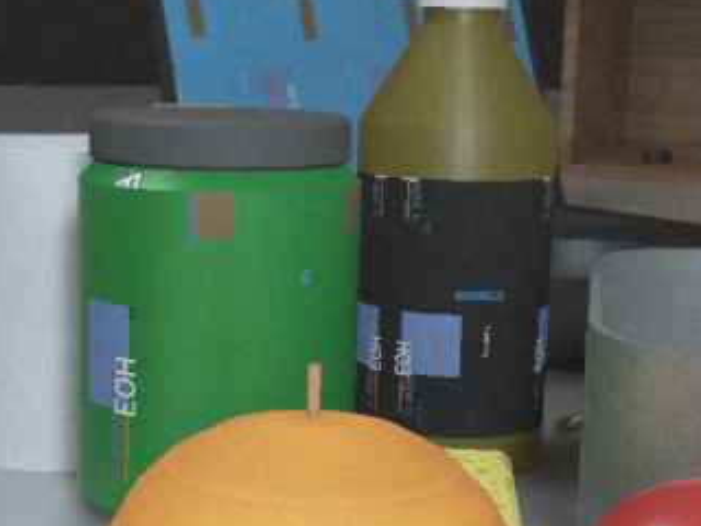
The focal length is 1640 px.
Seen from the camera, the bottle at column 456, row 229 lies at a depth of 54.1 cm.
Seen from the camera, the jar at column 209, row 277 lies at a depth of 46.5 cm.
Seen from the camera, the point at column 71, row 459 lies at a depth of 54.8 cm.
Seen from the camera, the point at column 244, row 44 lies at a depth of 122.8 cm.
